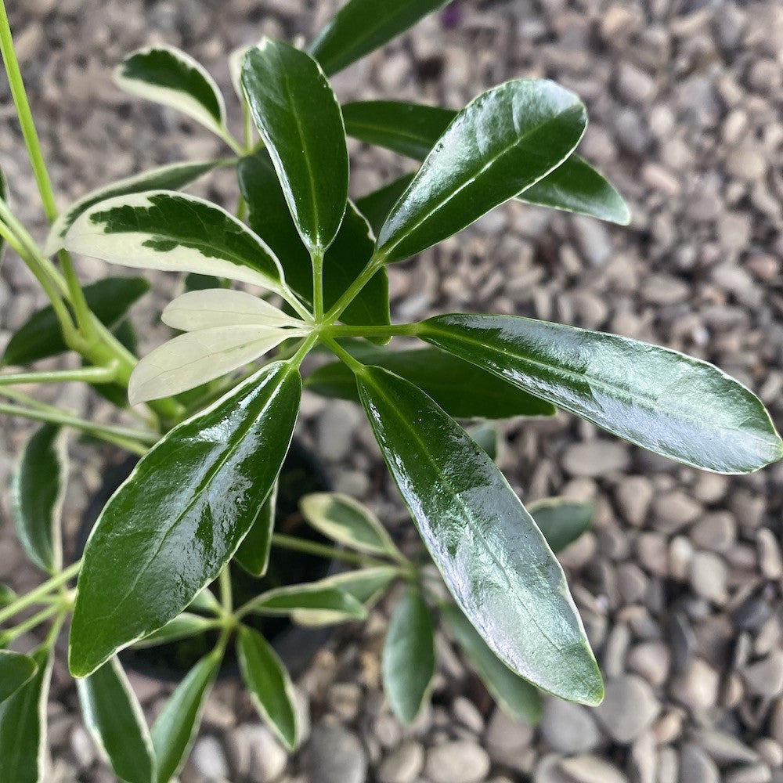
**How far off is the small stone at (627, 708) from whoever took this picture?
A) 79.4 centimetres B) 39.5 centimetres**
B

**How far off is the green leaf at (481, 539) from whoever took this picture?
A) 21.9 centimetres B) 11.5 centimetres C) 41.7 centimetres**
A

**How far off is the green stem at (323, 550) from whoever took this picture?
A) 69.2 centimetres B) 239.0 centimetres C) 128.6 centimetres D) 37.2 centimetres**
D

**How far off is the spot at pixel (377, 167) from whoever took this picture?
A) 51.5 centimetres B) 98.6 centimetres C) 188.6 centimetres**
A

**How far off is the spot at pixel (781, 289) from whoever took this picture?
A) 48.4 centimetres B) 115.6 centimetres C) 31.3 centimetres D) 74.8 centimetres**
A

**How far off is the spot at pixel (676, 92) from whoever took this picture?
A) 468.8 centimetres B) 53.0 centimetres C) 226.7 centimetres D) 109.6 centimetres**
B

